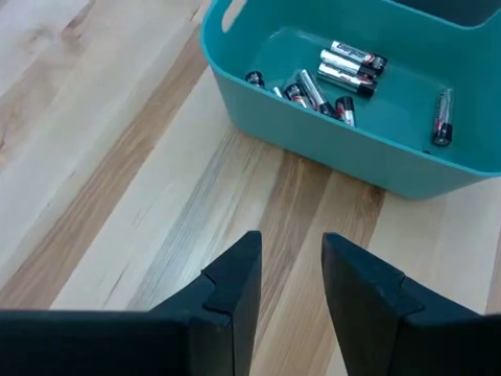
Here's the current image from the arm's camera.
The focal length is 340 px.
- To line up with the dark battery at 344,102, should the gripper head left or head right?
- right
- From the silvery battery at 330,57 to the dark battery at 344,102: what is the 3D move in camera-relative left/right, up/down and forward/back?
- right 0.7 centimeters; down 4.2 centimeters; back 1.9 centimeters
